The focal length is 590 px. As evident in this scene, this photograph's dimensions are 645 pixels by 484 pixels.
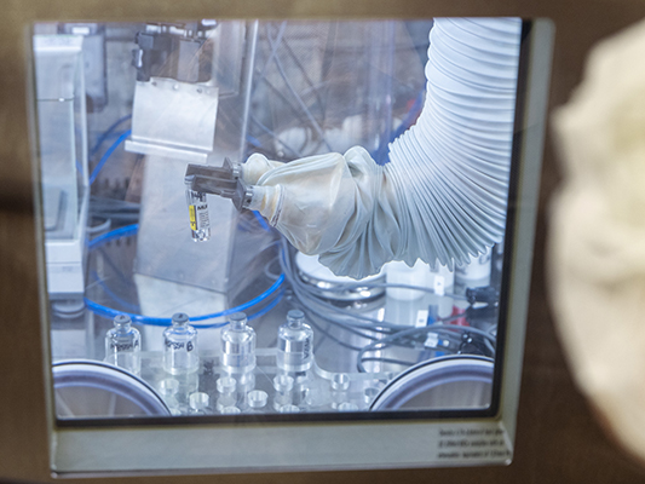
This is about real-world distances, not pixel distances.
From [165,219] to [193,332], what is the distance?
0.13 metres

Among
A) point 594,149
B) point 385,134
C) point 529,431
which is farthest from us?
point 385,134

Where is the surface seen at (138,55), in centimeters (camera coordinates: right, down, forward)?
(-17, -17, 54)

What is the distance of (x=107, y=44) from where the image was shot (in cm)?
55

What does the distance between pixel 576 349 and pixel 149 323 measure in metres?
0.46

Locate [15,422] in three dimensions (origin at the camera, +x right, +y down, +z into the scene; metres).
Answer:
(-0.26, 0.15, 0.51)

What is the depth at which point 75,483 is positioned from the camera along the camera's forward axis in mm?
530

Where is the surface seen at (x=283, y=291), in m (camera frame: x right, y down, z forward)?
(-0.05, 0.06, 0.71)

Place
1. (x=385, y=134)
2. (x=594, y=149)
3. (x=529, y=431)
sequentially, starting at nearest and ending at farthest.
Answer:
(x=594, y=149) → (x=529, y=431) → (x=385, y=134)

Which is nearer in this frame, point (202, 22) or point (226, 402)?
point (202, 22)

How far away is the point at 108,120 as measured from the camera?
612 mm

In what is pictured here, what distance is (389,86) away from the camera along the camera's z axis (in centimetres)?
62

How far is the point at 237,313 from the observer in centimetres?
67

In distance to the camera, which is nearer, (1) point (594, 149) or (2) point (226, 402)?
(1) point (594, 149)

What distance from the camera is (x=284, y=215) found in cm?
64

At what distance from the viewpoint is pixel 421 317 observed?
0.76 metres

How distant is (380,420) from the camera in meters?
0.56

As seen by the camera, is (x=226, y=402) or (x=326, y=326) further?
(x=326, y=326)

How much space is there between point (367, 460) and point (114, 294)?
35 centimetres

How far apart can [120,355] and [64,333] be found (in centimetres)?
10

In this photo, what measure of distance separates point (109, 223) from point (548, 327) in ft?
1.52

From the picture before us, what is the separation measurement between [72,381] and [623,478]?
52 centimetres

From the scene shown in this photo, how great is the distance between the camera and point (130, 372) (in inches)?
24.9
